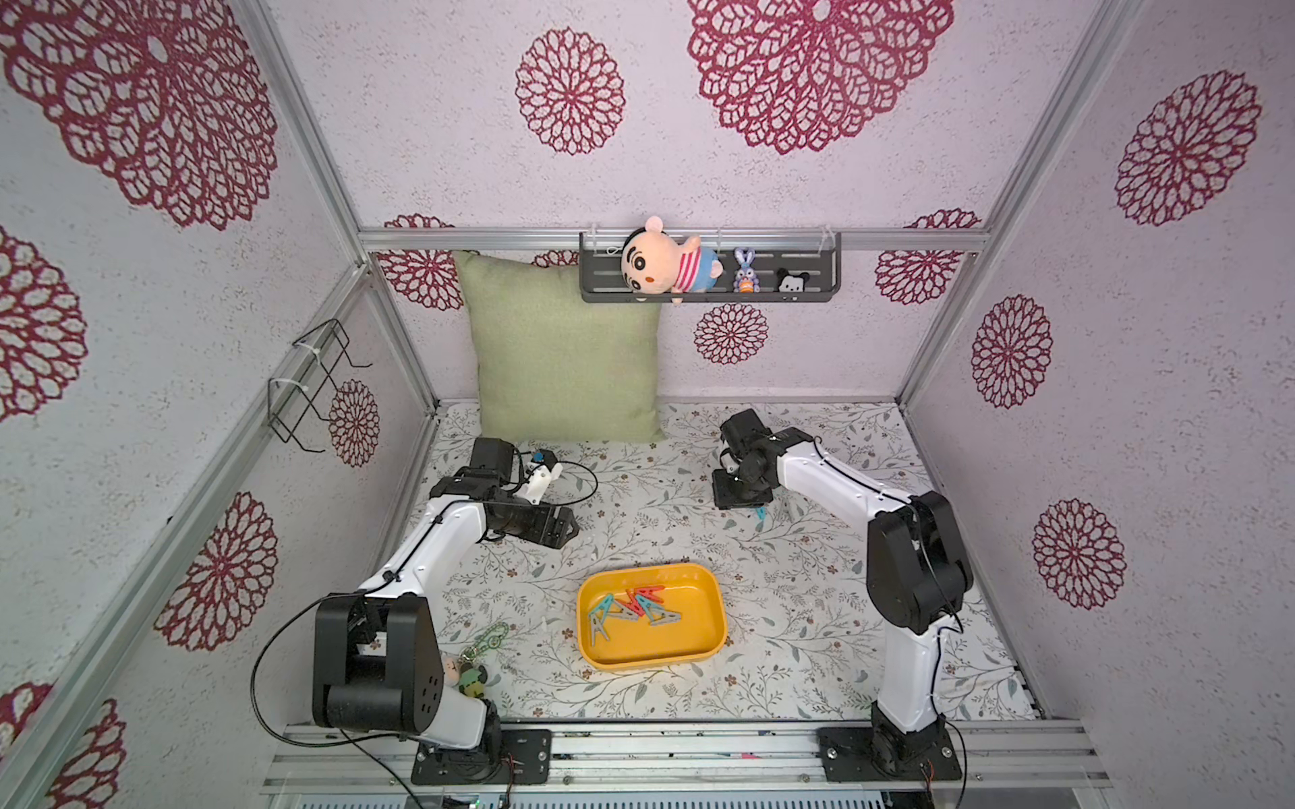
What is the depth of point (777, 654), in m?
0.856
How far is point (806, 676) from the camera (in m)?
0.835
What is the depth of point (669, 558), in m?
0.973
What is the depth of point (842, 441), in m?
1.165
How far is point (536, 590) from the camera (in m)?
0.933
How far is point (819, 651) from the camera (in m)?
0.863
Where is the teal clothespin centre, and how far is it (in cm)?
(645, 604), 90.1 cm
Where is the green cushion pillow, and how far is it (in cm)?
(566, 350), 99.7 cm
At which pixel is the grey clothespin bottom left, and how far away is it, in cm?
(595, 625), 87.4 cm
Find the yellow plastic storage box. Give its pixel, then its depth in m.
(662, 613), 0.892 m
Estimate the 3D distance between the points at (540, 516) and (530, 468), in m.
0.078
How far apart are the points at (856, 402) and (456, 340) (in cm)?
97.4
